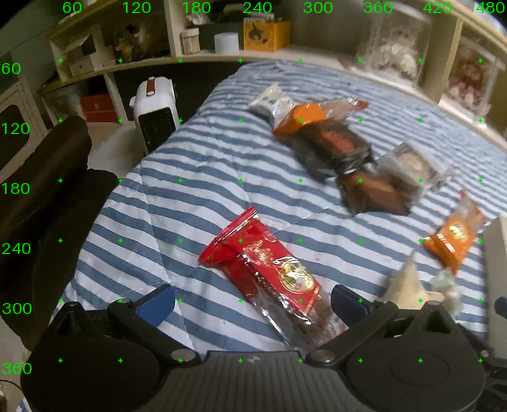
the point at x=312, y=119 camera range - 25 cm
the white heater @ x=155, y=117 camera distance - 43 cm
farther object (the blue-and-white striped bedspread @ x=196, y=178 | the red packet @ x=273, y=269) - the blue-and-white striped bedspread
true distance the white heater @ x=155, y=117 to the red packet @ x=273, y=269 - 44 cm
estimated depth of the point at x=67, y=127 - 34 cm
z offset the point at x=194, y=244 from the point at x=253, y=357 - 13 cm
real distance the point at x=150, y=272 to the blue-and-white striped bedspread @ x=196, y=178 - 11 cm
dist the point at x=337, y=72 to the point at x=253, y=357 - 56 cm
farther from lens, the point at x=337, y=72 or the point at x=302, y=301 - the point at x=337, y=72
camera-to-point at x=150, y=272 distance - 18 cm
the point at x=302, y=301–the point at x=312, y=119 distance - 20 cm
